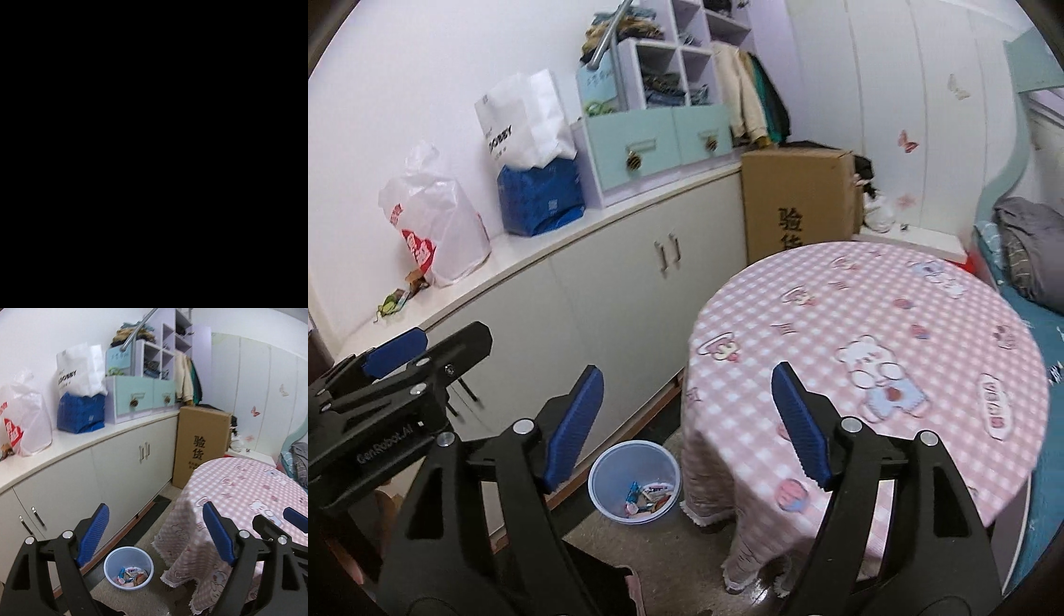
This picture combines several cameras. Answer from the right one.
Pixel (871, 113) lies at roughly 1171 millimeters from the camera.
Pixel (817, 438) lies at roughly 71 millimeters from the camera.
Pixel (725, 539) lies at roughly 632 millimeters from the camera.
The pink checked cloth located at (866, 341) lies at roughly 313 millimeters from the camera.
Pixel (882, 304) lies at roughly 366 millimeters from the camera.
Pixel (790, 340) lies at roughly 348 millimeters from the camera.
